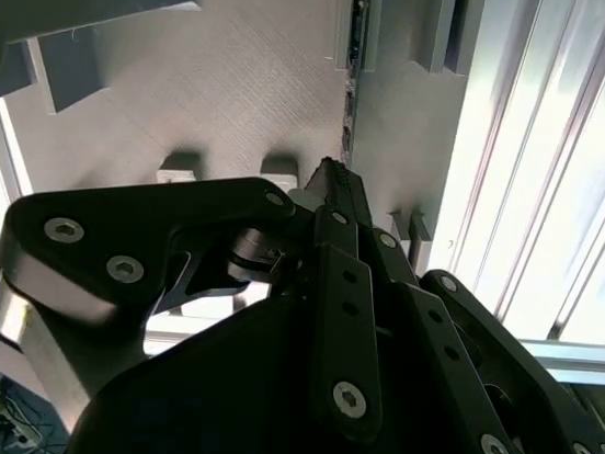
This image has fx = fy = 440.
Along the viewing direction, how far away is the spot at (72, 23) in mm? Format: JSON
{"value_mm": 88}
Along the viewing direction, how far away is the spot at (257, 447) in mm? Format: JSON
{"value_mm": 61}
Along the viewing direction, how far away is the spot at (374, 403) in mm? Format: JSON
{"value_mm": 69}
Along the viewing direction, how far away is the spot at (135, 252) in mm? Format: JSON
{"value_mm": 81}
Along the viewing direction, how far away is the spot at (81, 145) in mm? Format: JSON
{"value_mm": 206}
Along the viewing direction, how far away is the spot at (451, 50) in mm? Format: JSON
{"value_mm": 164}
